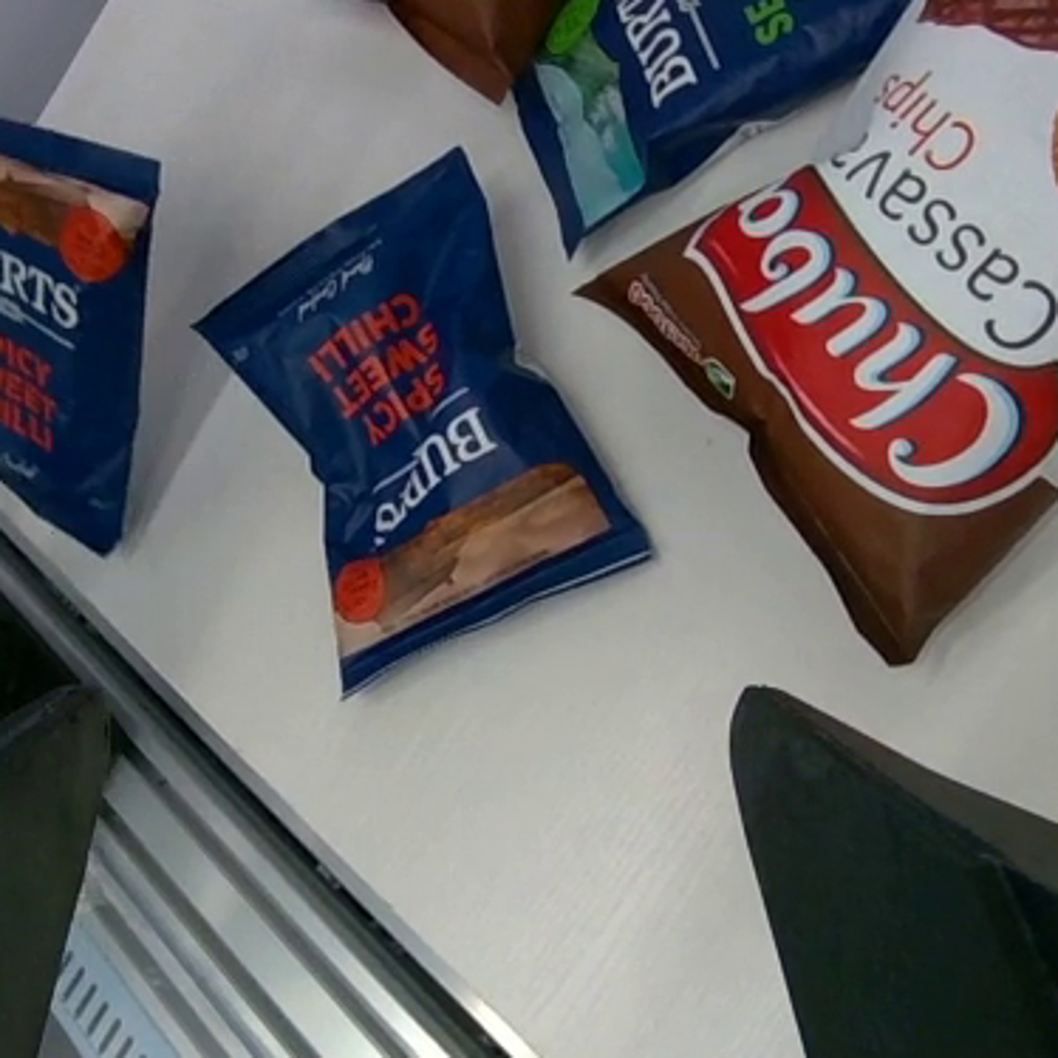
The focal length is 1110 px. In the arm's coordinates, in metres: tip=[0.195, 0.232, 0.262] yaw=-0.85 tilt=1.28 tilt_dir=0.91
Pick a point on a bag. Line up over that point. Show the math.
Bag: at (15, 244)
Going straight down, the gripper lands at: (847, 859)
Offset right in the picture: about -0.269 m
Offset up in the picture: about 0.255 m
Picture right, in the arm's axes = (cos(yaw), sin(yaw)) = (cos(-0.85), sin(-0.85)) = (0.660, -0.751)
Picture up, in the arm's axes = (-sin(yaw), cos(yaw)) = (0.751, 0.660)
Move = offset right * picture right + offset up * picture up = -0.269 * (0.660, -0.751) + 0.255 * (0.751, 0.660) = (0.014, 0.370) m
Target = tip + move = (0.195, 0.232) + (0.014, 0.370) = (0.209, 0.602) m
Length of the move = sqrt(0.014^2 + 0.370^2) = 0.370 m
Lined up already (within 0.02 m)? 0.370 >= 0.02, so no
